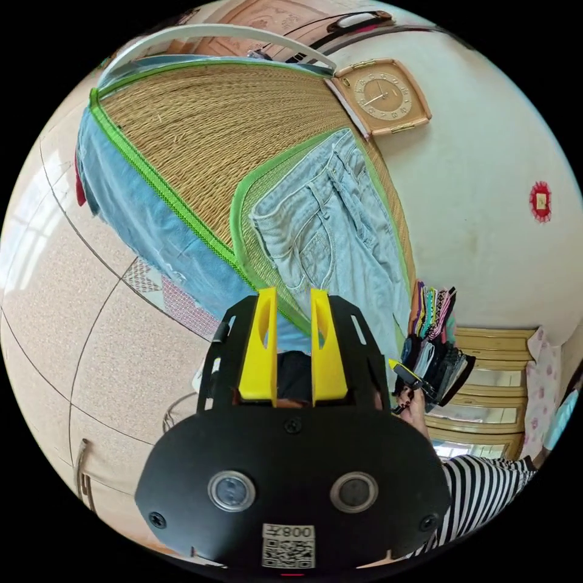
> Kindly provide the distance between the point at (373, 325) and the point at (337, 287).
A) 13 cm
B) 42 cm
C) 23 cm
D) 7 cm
C
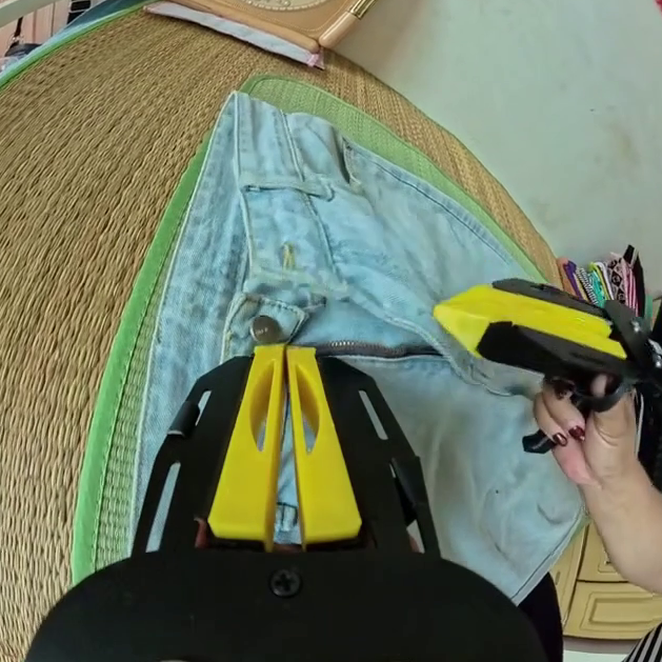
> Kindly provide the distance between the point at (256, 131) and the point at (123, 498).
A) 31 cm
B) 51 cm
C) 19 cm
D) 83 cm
A
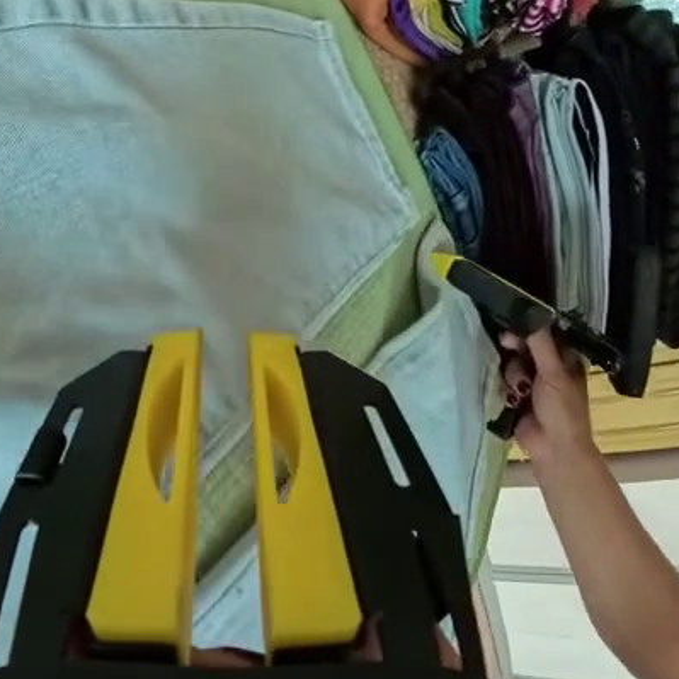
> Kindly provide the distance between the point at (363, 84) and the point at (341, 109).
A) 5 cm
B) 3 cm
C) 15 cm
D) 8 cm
D
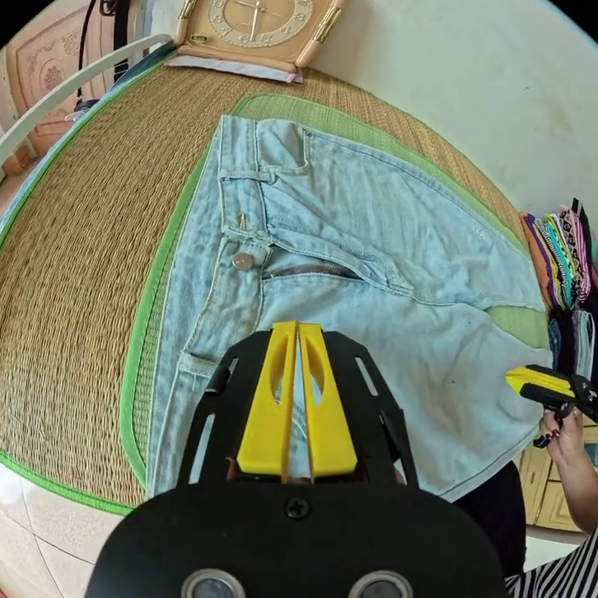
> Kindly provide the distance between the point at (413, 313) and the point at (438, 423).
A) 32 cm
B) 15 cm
B
